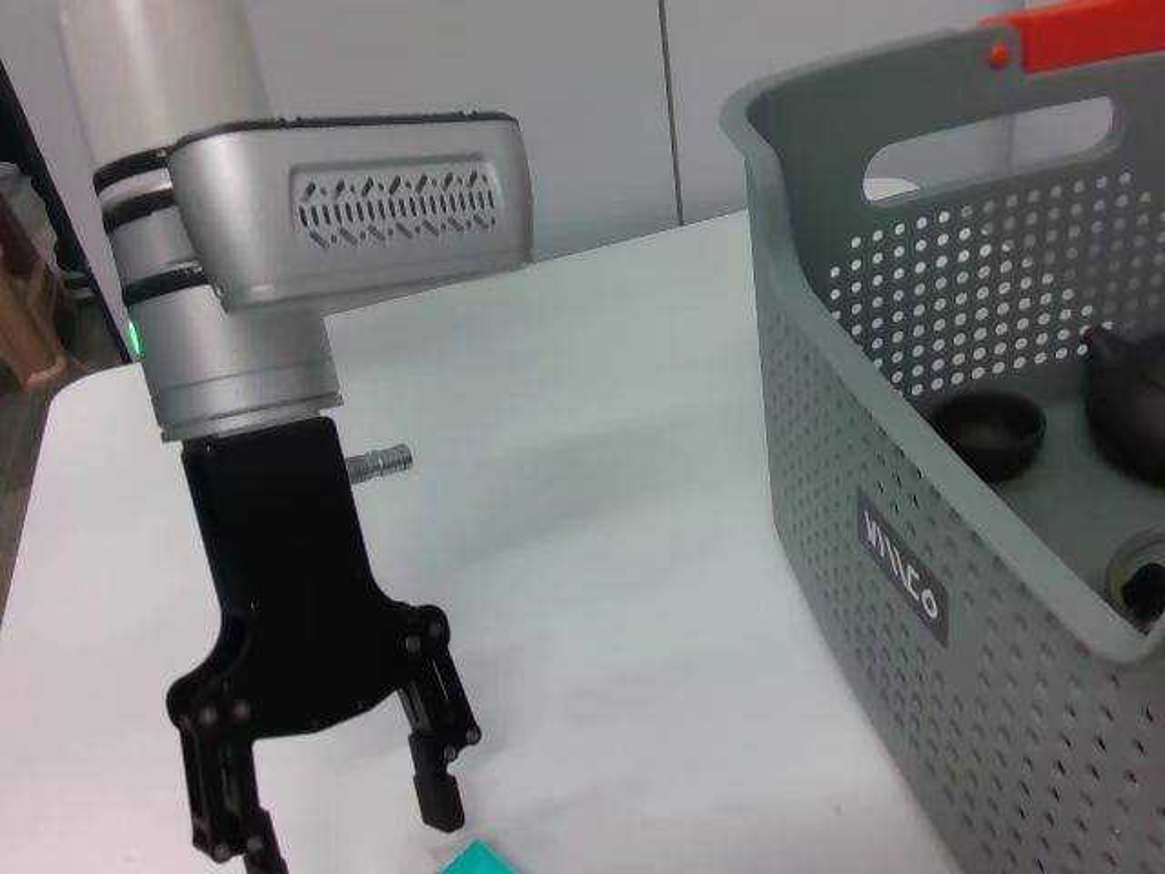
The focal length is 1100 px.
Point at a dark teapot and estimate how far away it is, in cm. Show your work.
Location: (1125, 372)
Edge pixels: (1124, 339), (1124, 470)
Apparent size = 470 - 339 = 131 px
Real size ≈ 5.7 cm
Depth = focal length * real size / apparent size = 1100 * 5.7 / 131 = 47.9 cm
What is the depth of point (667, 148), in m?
0.729
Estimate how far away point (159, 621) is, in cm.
50.0
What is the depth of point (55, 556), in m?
0.550
